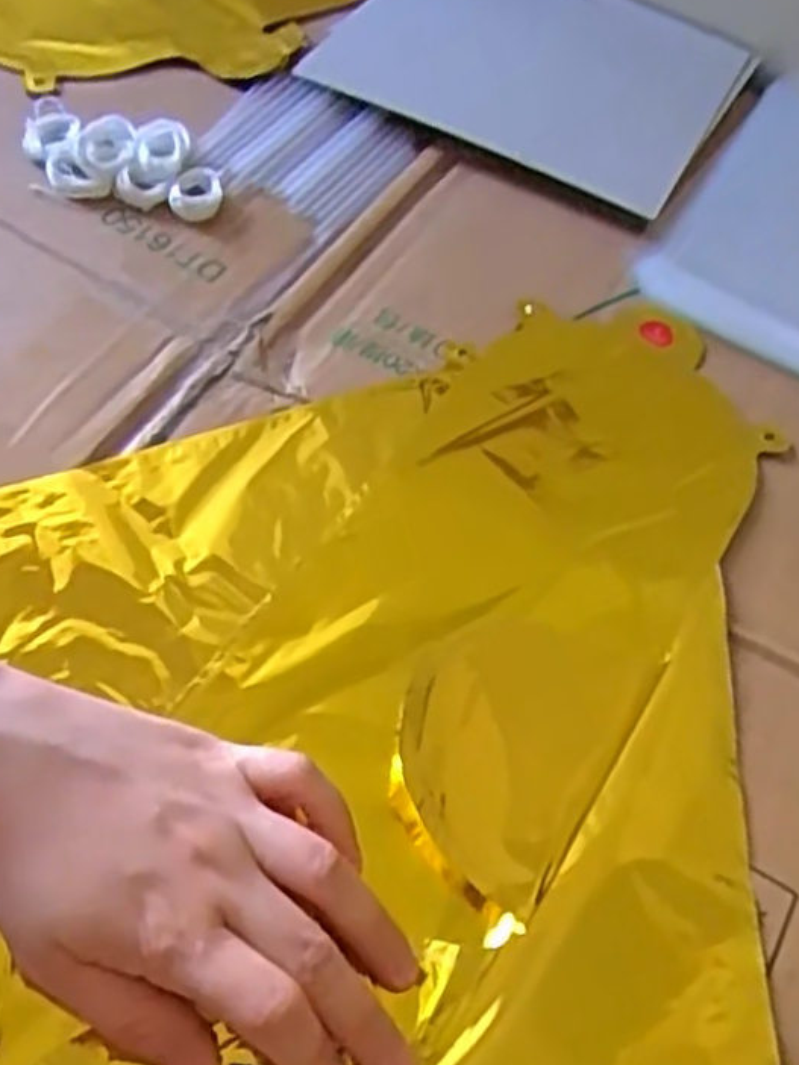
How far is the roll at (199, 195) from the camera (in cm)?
45.7
